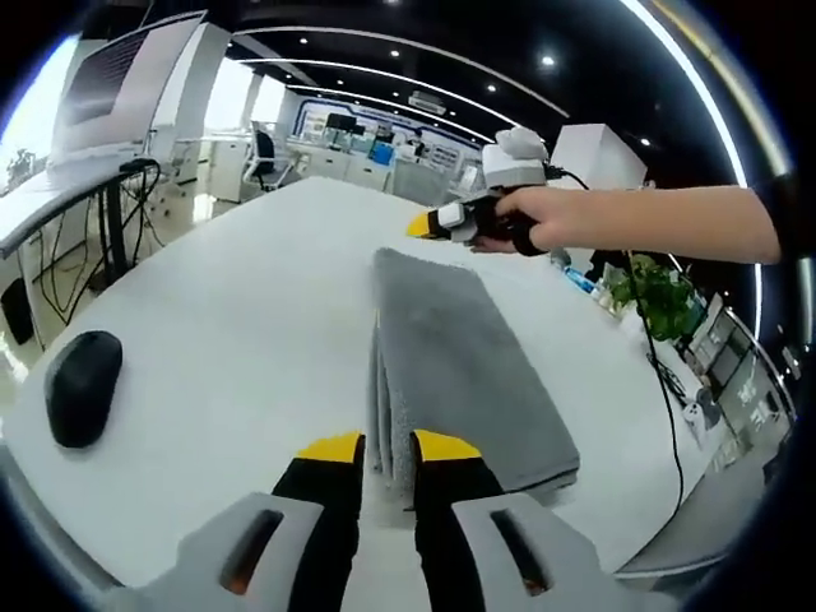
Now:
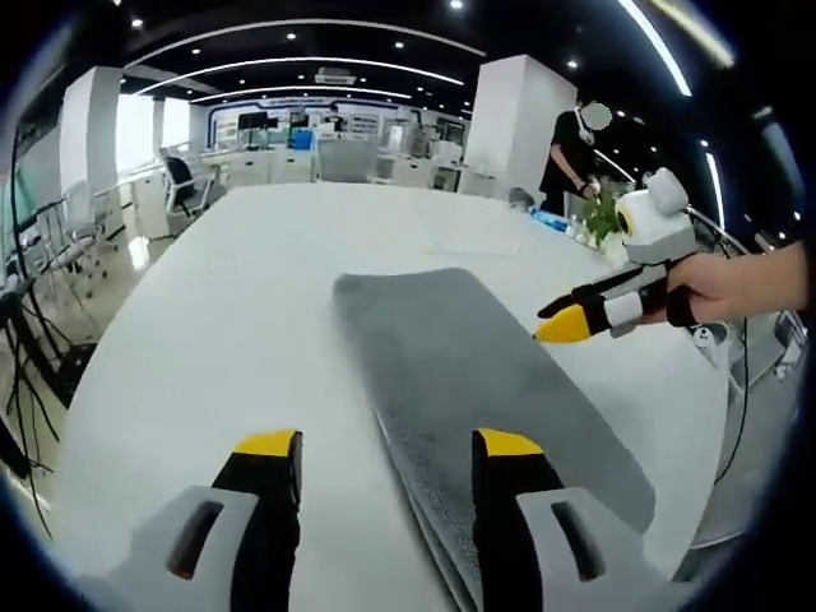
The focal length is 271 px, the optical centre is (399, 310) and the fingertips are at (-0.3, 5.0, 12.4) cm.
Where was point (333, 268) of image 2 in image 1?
[379, 245]
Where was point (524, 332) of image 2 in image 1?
[511, 335]
